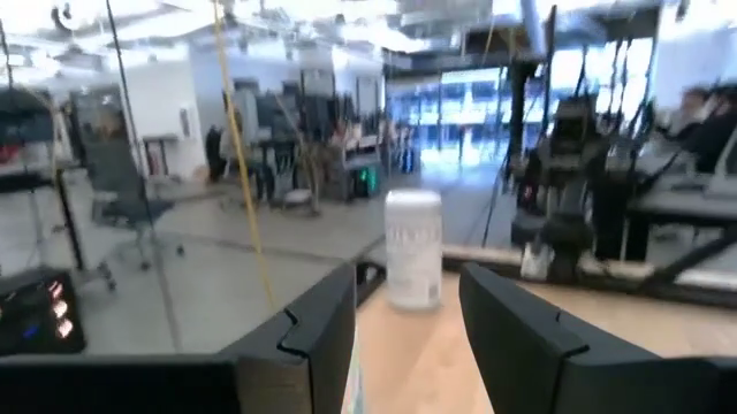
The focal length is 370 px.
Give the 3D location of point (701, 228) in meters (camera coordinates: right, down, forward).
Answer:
(0.960, 0.052, 1.072)

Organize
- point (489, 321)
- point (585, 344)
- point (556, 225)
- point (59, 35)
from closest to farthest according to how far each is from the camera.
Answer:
1. point (585, 344)
2. point (489, 321)
3. point (556, 225)
4. point (59, 35)

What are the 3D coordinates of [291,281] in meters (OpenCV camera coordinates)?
(-0.598, 0.531, 2.802)

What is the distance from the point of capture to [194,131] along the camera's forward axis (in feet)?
17.040

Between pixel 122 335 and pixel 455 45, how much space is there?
4550 millimetres

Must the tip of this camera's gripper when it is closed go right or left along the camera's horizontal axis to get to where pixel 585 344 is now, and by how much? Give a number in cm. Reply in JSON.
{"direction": "right", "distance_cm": 2.5}

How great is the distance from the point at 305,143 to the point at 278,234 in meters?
1.356

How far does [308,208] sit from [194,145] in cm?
202.6

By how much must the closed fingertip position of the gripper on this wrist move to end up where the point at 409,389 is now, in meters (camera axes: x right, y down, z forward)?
(0.040, 0.217, 0.381)

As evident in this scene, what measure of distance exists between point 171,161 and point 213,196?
2.652 ft

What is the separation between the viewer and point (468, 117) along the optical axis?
485.0 centimetres

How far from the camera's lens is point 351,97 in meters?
5.102

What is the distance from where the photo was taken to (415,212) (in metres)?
0.634

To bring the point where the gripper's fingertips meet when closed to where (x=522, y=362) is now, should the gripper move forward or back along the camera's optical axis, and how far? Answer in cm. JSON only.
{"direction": "back", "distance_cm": 3.9}

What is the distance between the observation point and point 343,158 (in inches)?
184.30

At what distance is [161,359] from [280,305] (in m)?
2.560

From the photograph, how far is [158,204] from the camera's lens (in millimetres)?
3141

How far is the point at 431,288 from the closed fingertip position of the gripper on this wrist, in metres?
0.583

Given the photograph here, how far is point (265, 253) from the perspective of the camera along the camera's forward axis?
3.361 m

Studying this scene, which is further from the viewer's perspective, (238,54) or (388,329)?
(238,54)

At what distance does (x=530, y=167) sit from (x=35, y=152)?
299.0cm

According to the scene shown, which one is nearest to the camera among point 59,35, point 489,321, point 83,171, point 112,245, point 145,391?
point 145,391

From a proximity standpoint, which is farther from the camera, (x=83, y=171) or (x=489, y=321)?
(x=83, y=171)

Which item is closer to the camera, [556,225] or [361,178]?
[556,225]

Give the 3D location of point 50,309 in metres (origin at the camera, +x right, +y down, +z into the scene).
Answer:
(-1.661, 0.514, 1.906)

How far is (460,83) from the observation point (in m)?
4.762

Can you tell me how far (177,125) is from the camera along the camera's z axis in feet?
16.930
